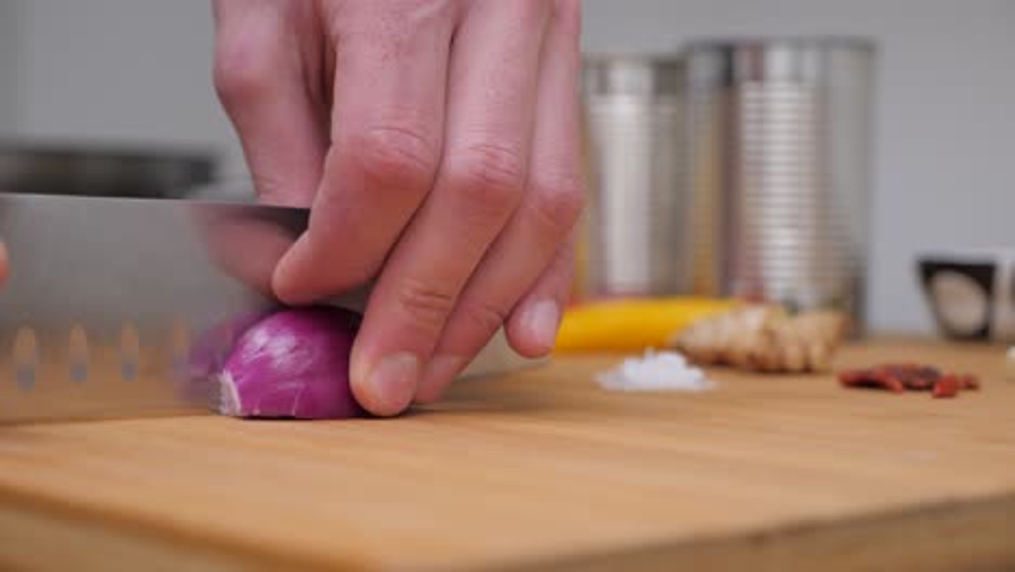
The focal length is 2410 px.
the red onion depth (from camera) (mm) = 609
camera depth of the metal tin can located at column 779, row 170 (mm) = 951
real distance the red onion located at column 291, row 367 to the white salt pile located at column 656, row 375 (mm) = 134
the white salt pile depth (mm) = 701
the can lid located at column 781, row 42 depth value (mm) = 949
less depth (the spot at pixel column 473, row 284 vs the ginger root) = spot at pixel column 473, row 284
